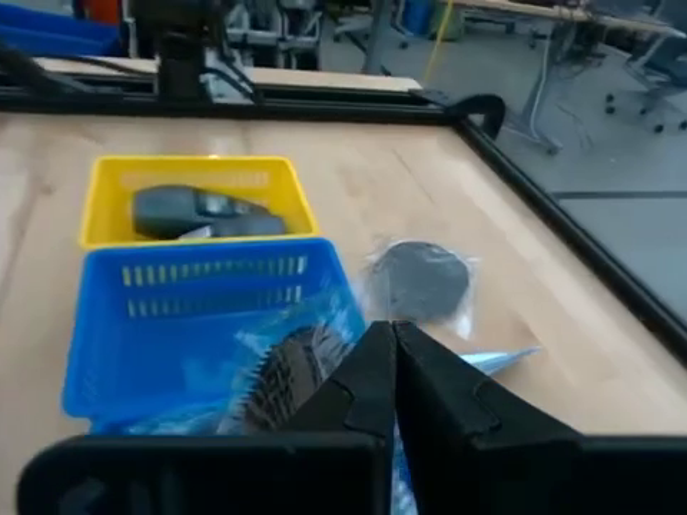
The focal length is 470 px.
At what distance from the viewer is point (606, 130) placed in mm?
3265

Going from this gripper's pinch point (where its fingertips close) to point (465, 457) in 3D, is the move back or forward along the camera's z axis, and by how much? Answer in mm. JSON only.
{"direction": "back", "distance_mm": 52}

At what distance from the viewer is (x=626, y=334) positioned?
38.3 cm

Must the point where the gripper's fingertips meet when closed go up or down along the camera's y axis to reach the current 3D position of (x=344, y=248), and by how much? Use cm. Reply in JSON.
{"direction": "up", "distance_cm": 2.7}

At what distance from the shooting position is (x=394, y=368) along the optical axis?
78 mm

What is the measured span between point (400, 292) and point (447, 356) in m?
0.285

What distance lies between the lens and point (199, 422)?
8.16 inches

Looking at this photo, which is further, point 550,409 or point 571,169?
point 571,169

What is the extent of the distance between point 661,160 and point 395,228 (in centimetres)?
334.3

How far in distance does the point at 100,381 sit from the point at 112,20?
233.6 centimetres

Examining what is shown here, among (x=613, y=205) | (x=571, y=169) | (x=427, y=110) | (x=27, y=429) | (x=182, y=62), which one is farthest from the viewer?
(x=571, y=169)

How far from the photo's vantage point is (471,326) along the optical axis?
0.359 metres

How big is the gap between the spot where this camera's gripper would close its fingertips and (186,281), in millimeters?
223

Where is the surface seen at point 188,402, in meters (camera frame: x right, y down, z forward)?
(-0.070, 0.065, 0.208)

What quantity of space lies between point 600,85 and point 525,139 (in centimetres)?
175.8

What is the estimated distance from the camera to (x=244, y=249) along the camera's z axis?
0.989 feet

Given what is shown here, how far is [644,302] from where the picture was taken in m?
0.398

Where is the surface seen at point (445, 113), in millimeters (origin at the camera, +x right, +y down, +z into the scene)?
(143, -201, 647)

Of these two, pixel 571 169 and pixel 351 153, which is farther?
pixel 571 169

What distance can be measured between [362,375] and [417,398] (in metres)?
0.012

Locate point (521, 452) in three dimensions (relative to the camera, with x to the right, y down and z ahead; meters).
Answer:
(0.017, 0.018, 0.043)

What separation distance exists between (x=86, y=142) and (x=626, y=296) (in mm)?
538

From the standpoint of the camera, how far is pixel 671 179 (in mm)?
2818

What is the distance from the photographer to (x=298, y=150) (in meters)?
0.527

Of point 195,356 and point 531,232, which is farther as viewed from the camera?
point 531,232

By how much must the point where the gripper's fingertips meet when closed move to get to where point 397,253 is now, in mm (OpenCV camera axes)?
(36, -22, 291)

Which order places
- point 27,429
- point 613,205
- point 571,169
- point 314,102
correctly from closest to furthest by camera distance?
1. point 27,429
2. point 314,102
3. point 613,205
4. point 571,169
